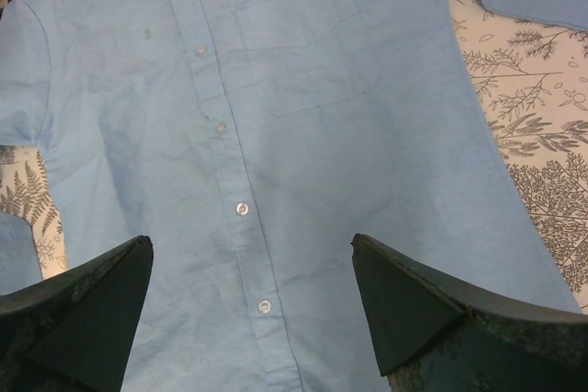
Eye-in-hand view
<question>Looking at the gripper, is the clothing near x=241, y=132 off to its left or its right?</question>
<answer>left</answer>
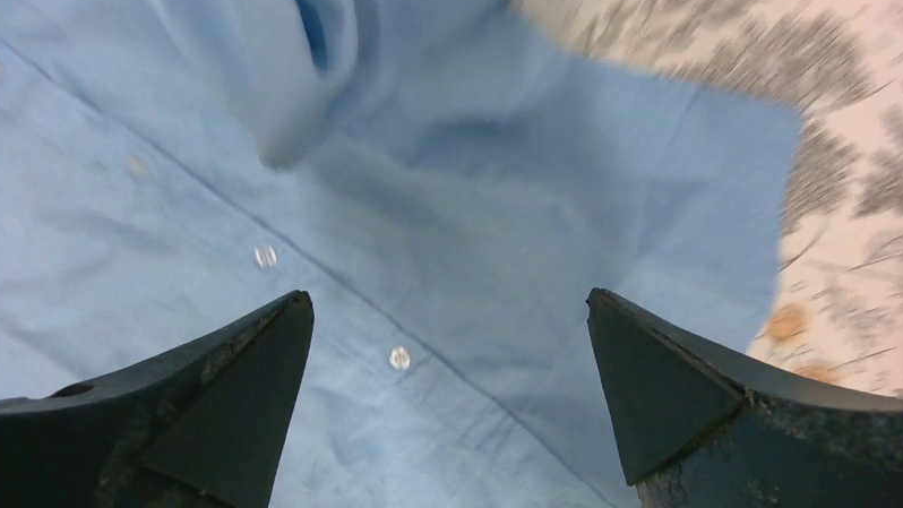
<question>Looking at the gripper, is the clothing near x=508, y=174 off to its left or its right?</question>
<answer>right</answer>
